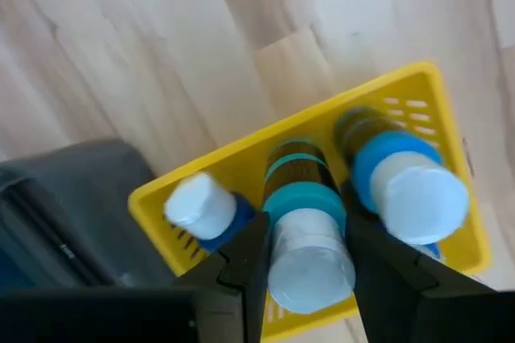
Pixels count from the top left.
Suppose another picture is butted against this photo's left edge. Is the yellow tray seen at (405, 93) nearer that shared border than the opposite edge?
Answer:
no
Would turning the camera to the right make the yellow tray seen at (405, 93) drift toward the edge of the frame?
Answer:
no
